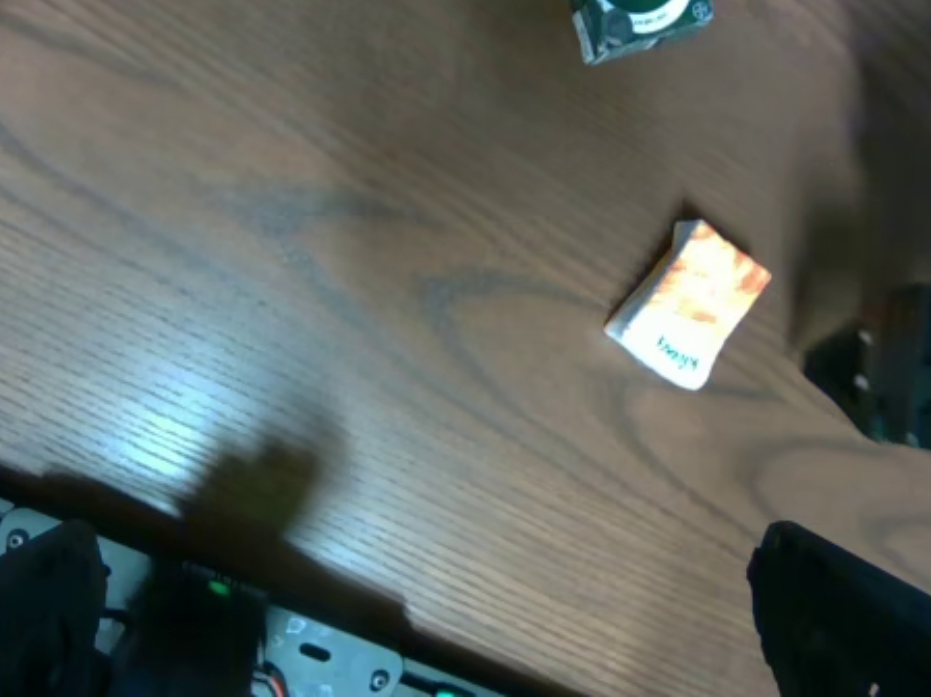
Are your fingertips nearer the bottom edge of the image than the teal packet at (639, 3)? Yep.
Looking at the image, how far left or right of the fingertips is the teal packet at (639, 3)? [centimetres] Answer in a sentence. To line the gripper up with the teal packet at (639, 3), it needs to move 10.6 centimetres to the right.
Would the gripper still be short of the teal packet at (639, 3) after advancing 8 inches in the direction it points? yep
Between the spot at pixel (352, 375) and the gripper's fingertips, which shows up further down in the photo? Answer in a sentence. The gripper's fingertips are further down in the photo.
